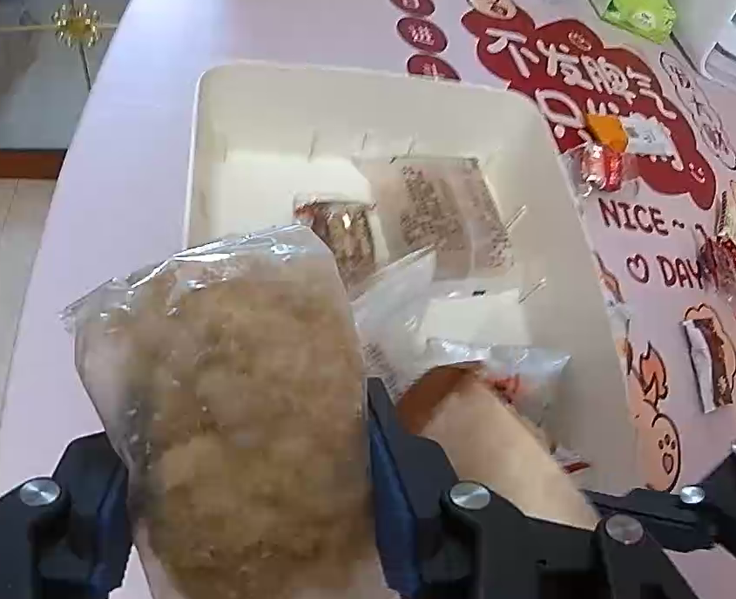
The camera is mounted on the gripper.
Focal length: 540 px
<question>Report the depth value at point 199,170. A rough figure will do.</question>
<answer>Estimated at 0.30 meters.</answer>
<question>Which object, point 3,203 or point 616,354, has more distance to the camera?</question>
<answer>Point 3,203 lies farther out.</answer>
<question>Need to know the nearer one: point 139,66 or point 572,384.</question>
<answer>It's point 572,384.</answer>
